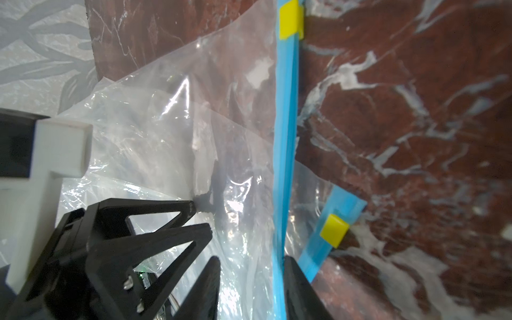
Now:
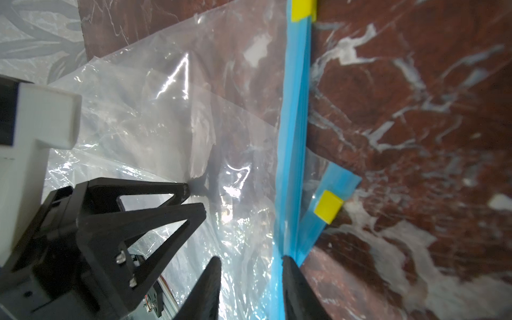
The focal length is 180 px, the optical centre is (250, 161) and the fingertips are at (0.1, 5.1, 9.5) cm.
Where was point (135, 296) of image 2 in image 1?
[142, 316]
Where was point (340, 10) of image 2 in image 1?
[339, 37]
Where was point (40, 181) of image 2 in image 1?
[54, 207]
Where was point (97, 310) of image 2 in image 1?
out of view
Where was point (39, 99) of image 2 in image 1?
[53, 133]
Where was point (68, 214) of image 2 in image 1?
[80, 237]
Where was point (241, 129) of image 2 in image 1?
[243, 147]
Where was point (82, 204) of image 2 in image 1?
[93, 226]
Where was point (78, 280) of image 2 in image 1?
[87, 307]
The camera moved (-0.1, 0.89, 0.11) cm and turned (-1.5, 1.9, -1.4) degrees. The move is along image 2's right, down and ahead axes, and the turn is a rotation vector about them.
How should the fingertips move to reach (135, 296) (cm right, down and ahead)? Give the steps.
Match in image 1: (142, 316)
Lens distortion: small
Without the rotation = (142, 316) rotated by (1.5, -1.9, 1.4) degrees = (132, 308)
Parallax in y = 308 - 296 = 12 px
Pixels from centre = 308 - 161 = 147 px
Depth = (focal length · move down - pixels from centre · move ahead) / parallax = (180 · 0.89 - 147 · 0.11) / 12 = (160.2 - 16.17) / 12 = 144.03 / 12 = 12.0 cm
Right of the camera ≈ -7.7 cm
Down from the camera ≈ 8.4 cm
From the fingertips = (right, down, depth) - fingertips = (-7.7, 8.4, 12.0) - (0.1, 5.1, 9.5) = (-7.8, 3.3, 2.5) cm
Between the fingers? no
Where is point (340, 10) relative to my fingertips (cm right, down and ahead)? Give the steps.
Match in image 1: (339, 37)
Lens distortion: small
Without the rotation = (339, 37) rotated by (1.5, -1.9, 1.4) degrees = (336, 34)
Parallax in y = 34 - 10 = 24 px
Pixels from centre = 34 - 161 = -127 px
Depth = (focal length · move down - pixels from centre · move ahead) / parallax = (180 · 0.89 - (-127) · 0.11) / 24 = (160.2 - (-13.97)) / 24 = 174.17 / 24 = 7.3 cm
Right of the camera ≈ 3.7 cm
Down from the camera ≈ -5.7 cm
From the fingertips = (right, down, depth) - fingertips = (3.7, -5.7, 7.3) - (0.1, 5.1, 9.5) = (3.6, -10.8, -2.2) cm
Between the fingers? no
